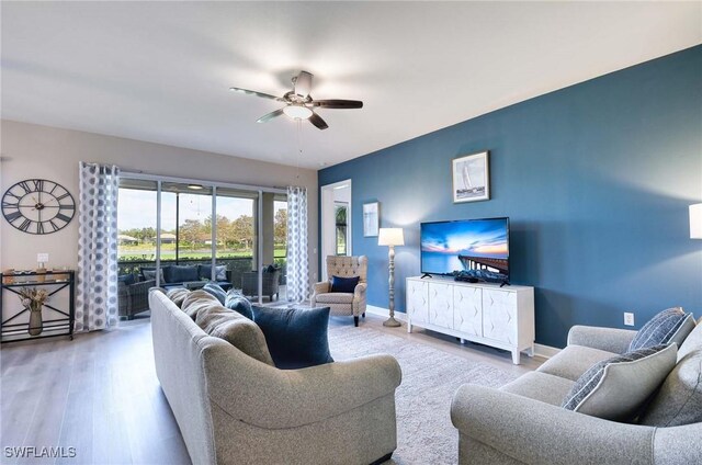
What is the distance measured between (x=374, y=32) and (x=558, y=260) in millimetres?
2874

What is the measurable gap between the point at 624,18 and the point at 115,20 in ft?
11.9

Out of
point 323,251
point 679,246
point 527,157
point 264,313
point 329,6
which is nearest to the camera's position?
point 264,313

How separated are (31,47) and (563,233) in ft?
16.7

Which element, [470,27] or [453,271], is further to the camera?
[453,271]

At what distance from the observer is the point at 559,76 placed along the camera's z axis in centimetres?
306

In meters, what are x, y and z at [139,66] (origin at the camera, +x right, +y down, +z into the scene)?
(-1.89, -1.48, 2.83)

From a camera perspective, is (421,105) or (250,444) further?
(421,105)

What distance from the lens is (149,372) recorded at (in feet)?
10.0

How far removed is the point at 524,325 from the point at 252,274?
466 cm

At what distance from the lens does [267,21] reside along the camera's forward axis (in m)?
2.27

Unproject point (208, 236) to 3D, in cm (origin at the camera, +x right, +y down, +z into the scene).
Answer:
(-251, 7, 560)

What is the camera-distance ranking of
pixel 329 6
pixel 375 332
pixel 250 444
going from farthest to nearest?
pixel 375 332
pixel 329 6
pixel 250 444

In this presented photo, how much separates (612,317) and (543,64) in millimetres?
2434

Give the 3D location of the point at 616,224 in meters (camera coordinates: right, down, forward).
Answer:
(2.49, -0.08, 2.96)

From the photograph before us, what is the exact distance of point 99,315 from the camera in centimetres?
444

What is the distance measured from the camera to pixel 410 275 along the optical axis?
5.01m

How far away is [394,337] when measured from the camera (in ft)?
13.6

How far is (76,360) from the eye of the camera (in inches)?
131

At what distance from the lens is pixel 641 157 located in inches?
111

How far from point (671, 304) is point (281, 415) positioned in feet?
10.7

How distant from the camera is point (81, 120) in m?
4.11

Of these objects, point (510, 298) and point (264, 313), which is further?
point (510, 298)
